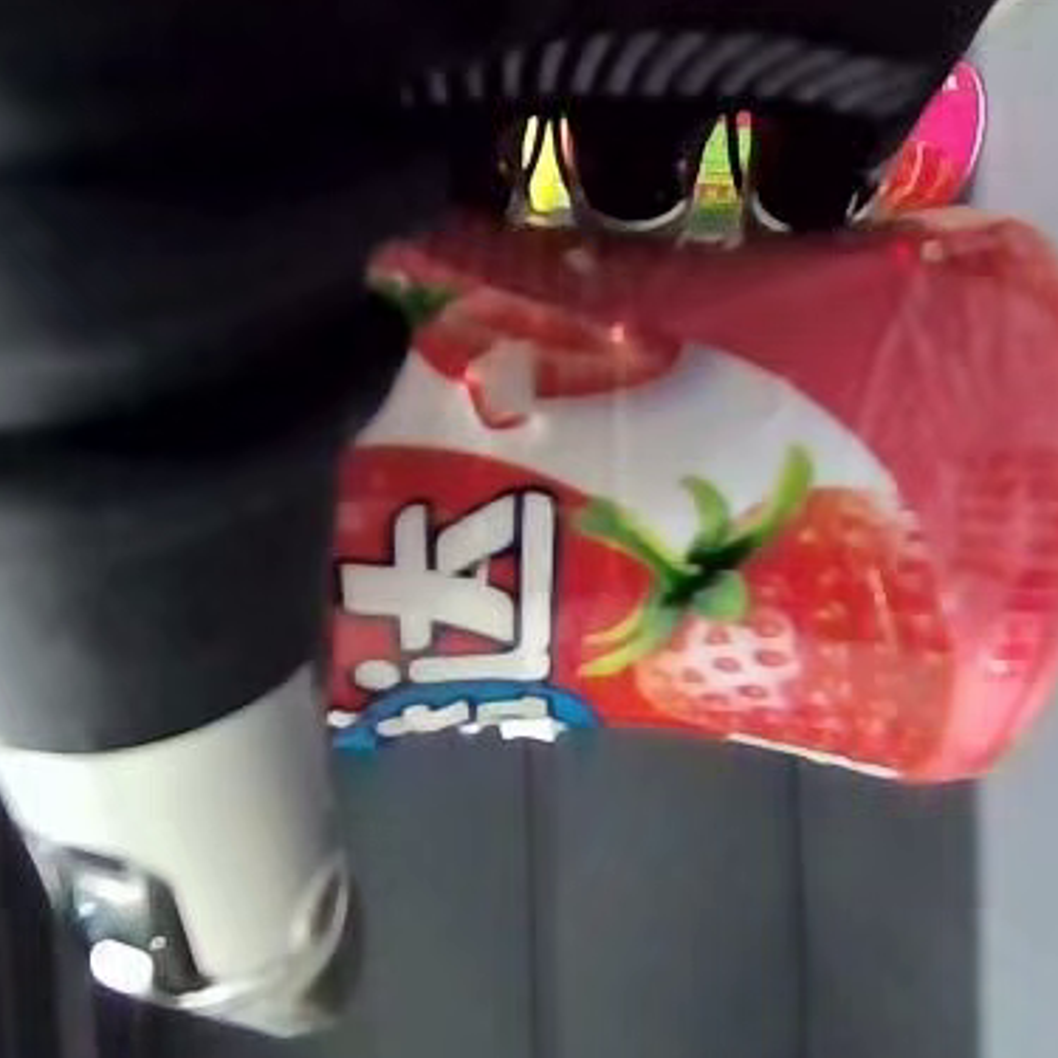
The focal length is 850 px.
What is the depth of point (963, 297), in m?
0.081
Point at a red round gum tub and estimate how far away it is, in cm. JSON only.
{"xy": [799, 534], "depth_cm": 8.4}
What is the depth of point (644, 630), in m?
0.087
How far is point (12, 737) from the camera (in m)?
0.065
